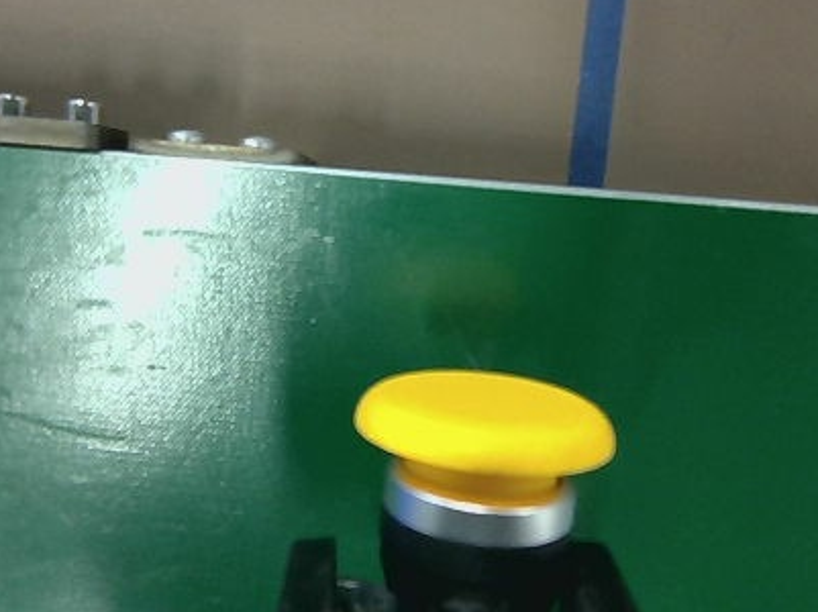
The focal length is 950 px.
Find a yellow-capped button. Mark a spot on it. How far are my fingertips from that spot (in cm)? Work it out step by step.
Where the fingertips would meet: at (462, 596), depth ~ 16.0 cm
Yellow-capped button: at (486, 437), depth ~ 13.9 cm
Forward = object depth - fingertip depth = 13.9 - 16.0 = -2.1 cm
Right of the fingertips ~ 0.2 cm
Down from the fingertips ~ -3.1 cm
Straight-line distance = sqrt(forward**2 + right**2 + down**2) = sqrt((-2.1)**2 + 0.2**2 + (-3.1)**2) = 3.7 cm
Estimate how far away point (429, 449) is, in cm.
13.9
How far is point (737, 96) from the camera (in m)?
0.26
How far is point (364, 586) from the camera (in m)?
0.15
